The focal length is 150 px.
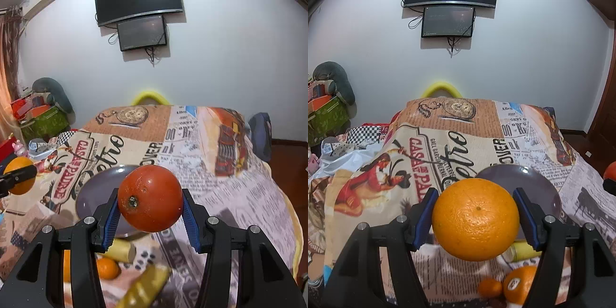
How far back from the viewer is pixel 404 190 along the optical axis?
0.267 m

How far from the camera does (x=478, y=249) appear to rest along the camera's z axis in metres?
0.073

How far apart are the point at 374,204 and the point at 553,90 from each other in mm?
1743

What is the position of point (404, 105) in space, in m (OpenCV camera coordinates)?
(-0.544, -0.449, 1.228)

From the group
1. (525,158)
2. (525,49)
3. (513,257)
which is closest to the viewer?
(513,257)

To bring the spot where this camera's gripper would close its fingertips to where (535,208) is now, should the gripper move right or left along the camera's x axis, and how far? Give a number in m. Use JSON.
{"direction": "right", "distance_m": 0.034}

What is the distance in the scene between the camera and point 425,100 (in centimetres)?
53.9

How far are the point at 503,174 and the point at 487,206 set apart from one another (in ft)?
0.809

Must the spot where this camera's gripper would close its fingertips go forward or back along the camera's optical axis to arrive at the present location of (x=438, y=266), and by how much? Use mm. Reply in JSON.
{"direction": "forward", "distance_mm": 42}

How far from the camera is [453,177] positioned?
318 mm

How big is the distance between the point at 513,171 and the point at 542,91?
1375mm

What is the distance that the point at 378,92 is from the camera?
3.596 ft

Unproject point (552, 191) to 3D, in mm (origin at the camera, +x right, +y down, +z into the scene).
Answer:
(199, 83, 268)

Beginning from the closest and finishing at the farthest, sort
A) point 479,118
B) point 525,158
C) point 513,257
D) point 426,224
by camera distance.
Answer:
point 426,224 → point 513,257 → point 525,158 → point 479,118

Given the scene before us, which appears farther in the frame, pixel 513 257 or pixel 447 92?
pixel 447 92

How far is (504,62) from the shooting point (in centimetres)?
106.1

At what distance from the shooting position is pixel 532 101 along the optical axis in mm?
1335

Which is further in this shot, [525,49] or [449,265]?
[525,49]

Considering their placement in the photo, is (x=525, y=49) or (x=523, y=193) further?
(x=525, y=49)

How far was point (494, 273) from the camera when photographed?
0.163 m

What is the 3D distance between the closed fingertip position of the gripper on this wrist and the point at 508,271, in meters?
0.165

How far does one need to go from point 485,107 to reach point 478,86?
768 millimetres

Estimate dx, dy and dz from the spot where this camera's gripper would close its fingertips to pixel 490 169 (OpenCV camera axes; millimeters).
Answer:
(52, 1, 195)

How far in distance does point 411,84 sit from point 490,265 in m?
1.313

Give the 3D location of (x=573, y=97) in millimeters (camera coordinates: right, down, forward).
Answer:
(1348, -710, 1300)

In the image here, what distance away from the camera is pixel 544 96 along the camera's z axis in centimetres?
130.3

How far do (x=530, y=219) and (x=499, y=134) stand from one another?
427mm
